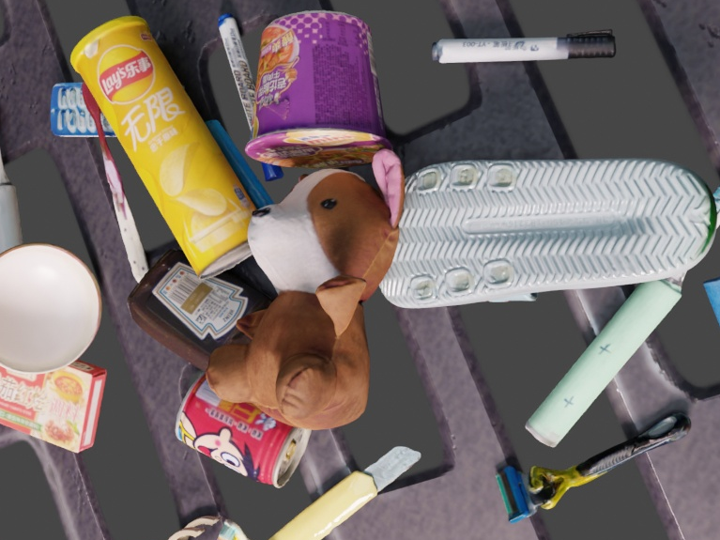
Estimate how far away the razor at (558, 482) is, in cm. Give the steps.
Edge pixels: (499, 491), (689, 430)
Actual size across the view ≈ 14.2 cm
Size in pixels = sqrt((689 - 499)^2 + (491 - 430)^2) = 200 px
Focal length ≈ 860 px
Depth = focal length * actual size / size in pixels = 860 * 14.2 / 200 = 61.1 cm
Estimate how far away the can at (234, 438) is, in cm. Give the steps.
Edge pixels: (182, 404), (298, 465)
Actual size across the view ≈ 10.6 cm
Size in pixels = sqrt((298 - 182)^2 + (465 - 404)^2) = 131 px
Depth = focal length * actual size / size in pixels = 860 * 10.6 / 131 = 69.6 cm
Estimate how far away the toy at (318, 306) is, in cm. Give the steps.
Edge pixels: (383, 149), (330, 428)
Actual size across the view ≈ 20.2 cm
Size in pixels = sqrt((383 - 330)^2 + (428 - 149)^2) = 284 px
Depth = focal length * actual size / size in pixels = 860 * 20.2 / 284 = 61.2 cm
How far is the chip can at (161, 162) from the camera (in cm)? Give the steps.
Edge pixels: (100, 24), (240, 262)
Actual size across the view ≈ 22.4 cm
Size in pixels = sqrt((240 - 100)^2 + (262 - 24)^2) = 276 px
Depth = focal length * actual size / size in pixels = 860 * 22.4 / 276 = 69.8 cm
